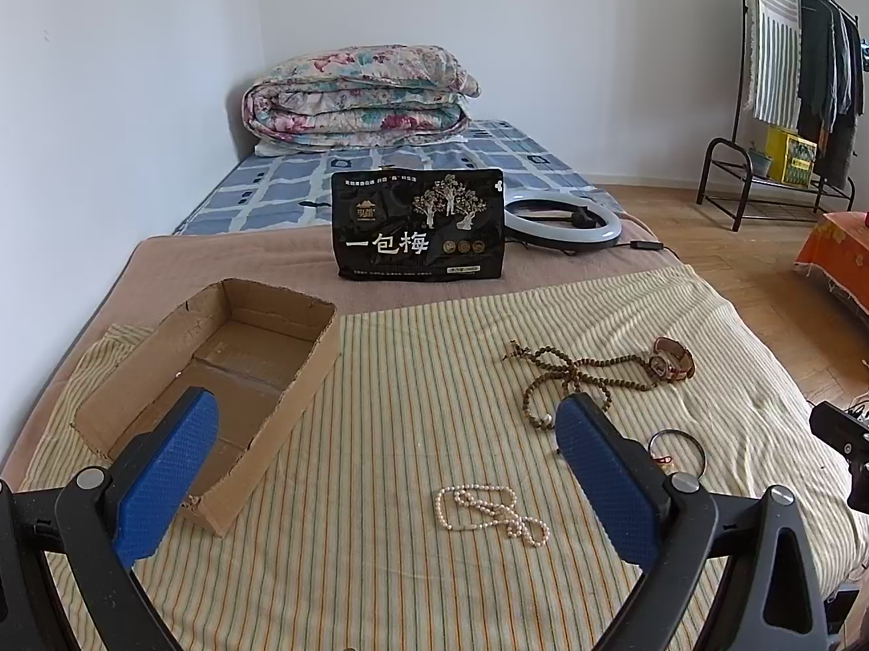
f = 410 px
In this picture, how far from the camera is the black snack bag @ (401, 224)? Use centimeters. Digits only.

55.7

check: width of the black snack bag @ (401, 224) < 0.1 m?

no

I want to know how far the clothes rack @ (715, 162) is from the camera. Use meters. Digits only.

1.482

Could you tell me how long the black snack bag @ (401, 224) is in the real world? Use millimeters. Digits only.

234

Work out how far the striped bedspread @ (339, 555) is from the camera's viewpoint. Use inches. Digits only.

10.2

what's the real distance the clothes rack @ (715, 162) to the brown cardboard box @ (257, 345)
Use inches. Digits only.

85.4

